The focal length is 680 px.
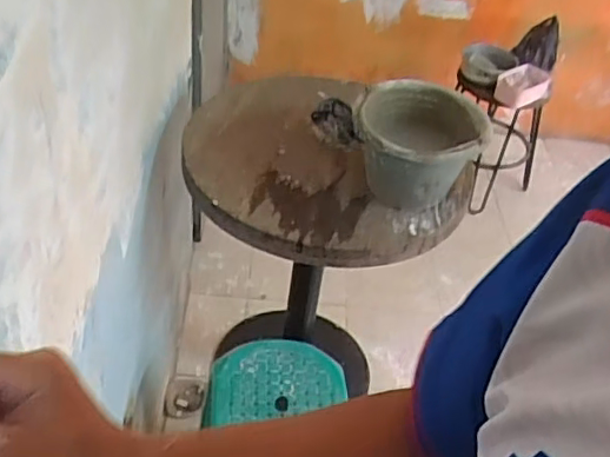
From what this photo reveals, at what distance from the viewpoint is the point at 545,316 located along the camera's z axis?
0.861 feet

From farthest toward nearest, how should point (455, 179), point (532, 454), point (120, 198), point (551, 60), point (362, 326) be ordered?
point (551, 60) > point (362, 326) > point (455, 179) > point (120, 198) > point (532, 454)

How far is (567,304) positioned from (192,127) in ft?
4.48

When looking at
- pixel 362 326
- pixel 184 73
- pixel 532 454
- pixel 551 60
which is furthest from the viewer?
pixel 551 60

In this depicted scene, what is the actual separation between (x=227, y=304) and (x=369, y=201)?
3.251 ft

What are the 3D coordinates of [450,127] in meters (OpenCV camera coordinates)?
(0.296, -0.205, 1.374)

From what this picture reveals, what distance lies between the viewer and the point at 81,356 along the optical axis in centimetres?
104.0

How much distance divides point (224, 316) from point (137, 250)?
2.778 ft

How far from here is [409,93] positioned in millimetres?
1312

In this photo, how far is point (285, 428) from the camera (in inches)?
17.79

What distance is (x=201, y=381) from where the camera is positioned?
189.0cm

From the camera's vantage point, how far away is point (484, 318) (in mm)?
371

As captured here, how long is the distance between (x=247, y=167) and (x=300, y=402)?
2.054ft

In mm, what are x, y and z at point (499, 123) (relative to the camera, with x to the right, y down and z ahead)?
(726, -392, 2516)

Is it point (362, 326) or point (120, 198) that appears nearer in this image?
point (120, 198)

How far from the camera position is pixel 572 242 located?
26.3 cm

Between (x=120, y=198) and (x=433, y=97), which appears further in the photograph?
(x=433, y=97)

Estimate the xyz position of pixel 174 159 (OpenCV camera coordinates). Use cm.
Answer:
(-31.7, -16.8, 165.3)

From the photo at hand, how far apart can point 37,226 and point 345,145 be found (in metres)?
0.82

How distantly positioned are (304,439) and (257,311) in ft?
5.55

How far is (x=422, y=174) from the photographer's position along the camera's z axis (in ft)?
4.10

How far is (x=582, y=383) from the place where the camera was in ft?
0.78

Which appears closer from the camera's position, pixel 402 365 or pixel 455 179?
pixel 455 179
